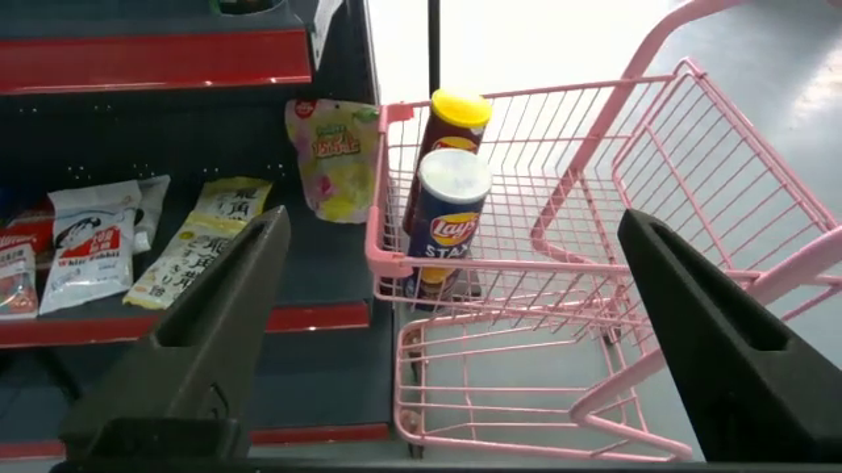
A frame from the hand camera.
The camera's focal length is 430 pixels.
- Turn the picture a quarter turn counterclockwise: would the white packet at (95, 209) be above or below the white lid at (454, 175)?
- Below.
- If detections are sorted by top-left-origin y in ascending order, which comes first, the yellow lid at (463, 109) or the white packet at (95, 209)?
- The yellow lid.
- If I'm looking into the lens and want the white packet at (95, 209) moved next to the yellow lid at (463, 109), do I move it to my right or left?
- Left.
- Would a student be correct in claiming the camera is closer to the white packet at (95, 209) than to the yellow lid at (463, 109)?
- No.
- Treated as a south-up map, would the yellow lid at (463, 109) lie to the north of the white packet at (95, 209)?
- No.
- Consider two claims. First: the white packet at (95, 209) is farther from the lens than the white lid at (454, 175). Second: the white lid at (454, 175) is farther from the lens than the white packet at (95, 209). Which one is wrong, the first claim or the second claim?
- The second claim.
